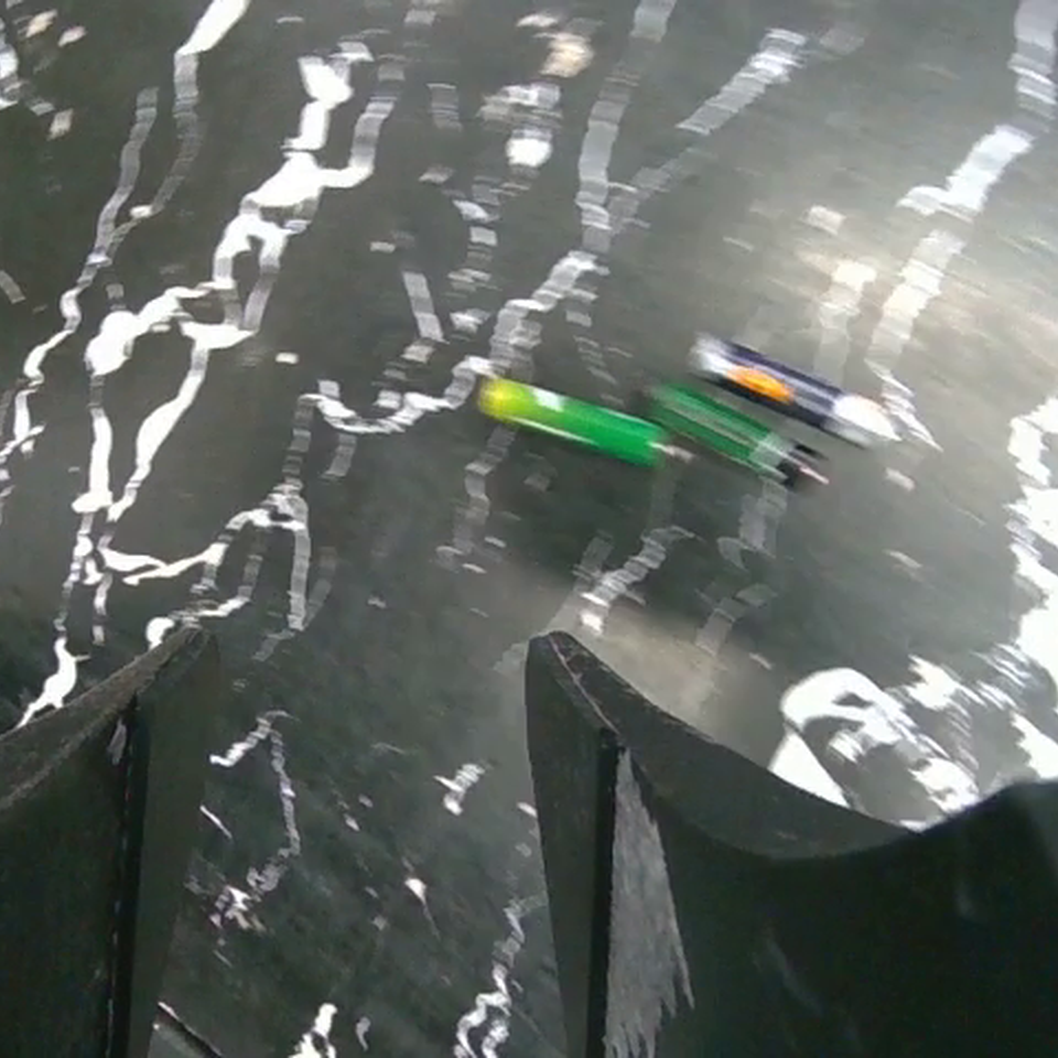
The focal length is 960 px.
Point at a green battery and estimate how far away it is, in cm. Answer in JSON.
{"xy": [721, 430], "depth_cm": 21.4}
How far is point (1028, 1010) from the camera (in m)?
0.035
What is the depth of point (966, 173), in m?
0.195
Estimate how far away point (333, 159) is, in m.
0.244
